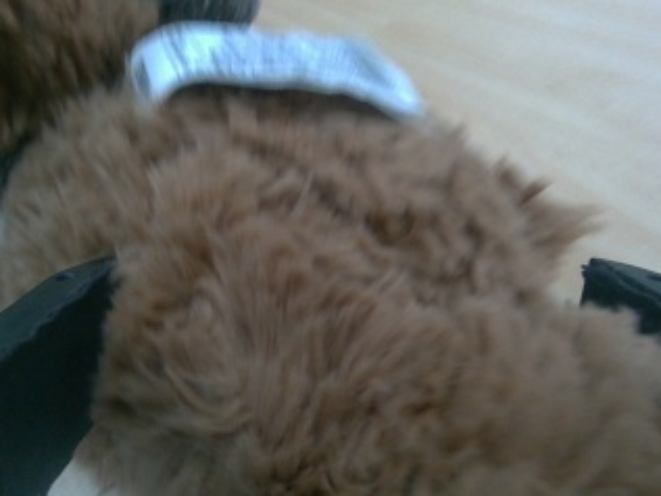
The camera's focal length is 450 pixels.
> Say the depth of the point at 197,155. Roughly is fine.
Approximately 9 centimetres.
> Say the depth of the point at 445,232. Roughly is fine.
Approximately 8 centimetres.
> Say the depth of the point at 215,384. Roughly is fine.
Approximately 7 centimetres.
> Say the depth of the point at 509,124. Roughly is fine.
Approximately 24 centimetres.
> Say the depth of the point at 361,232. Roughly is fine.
Approximately 8 centimetres.
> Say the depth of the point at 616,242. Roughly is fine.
Approximately 19 centimetres.
